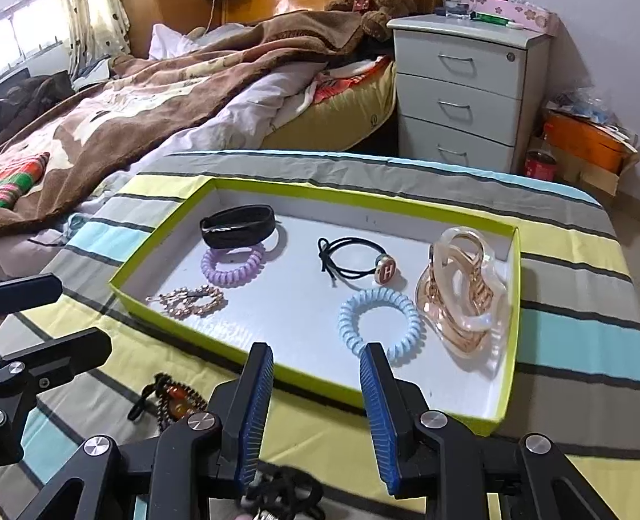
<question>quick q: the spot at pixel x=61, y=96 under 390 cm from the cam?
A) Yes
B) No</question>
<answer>A</answer>
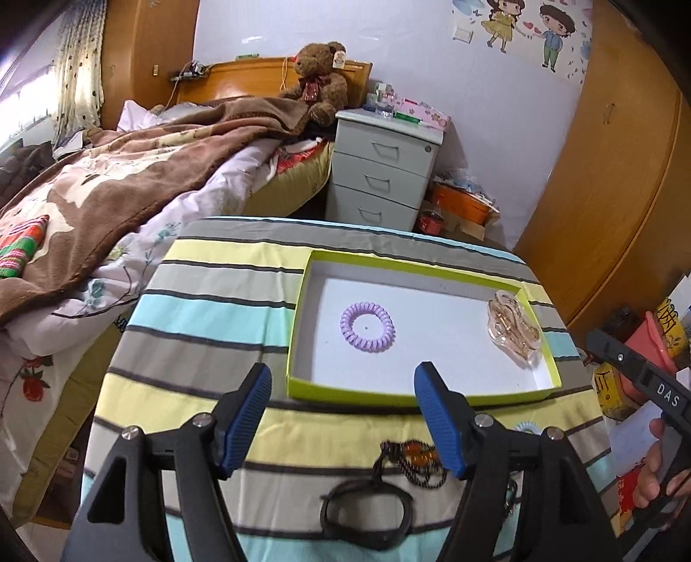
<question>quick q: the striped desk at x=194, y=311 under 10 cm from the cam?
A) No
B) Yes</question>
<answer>A</answer>
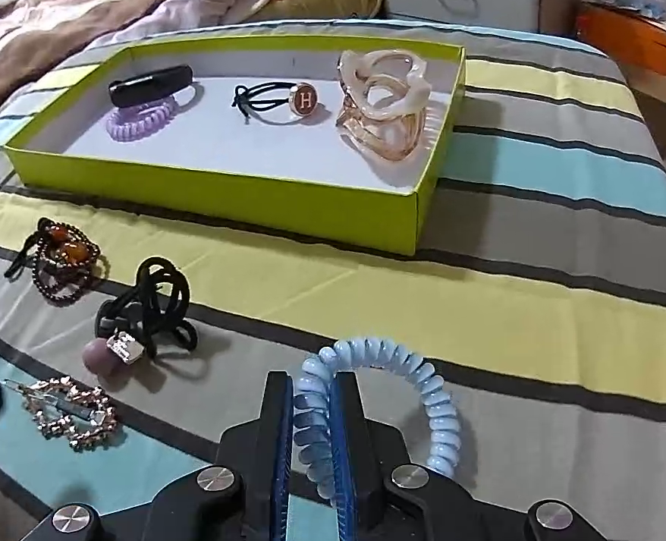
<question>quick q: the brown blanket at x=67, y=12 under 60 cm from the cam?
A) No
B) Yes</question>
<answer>A</answer>
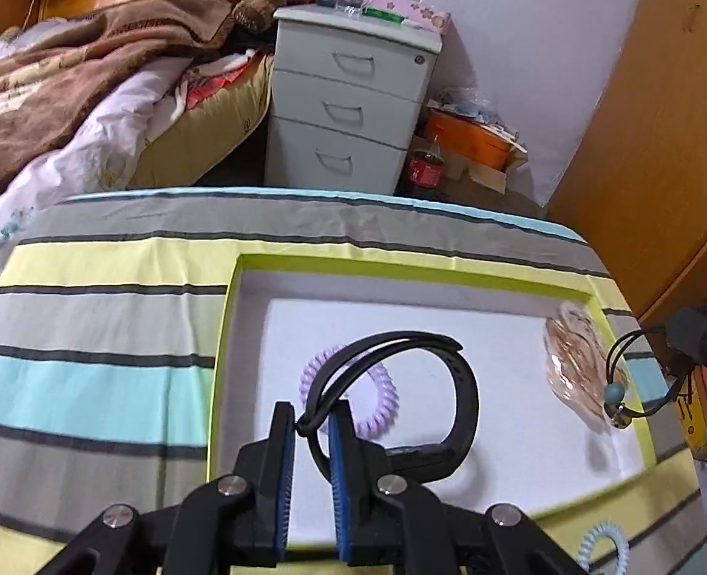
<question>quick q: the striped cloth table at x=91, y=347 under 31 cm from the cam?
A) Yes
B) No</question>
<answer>A</answer>
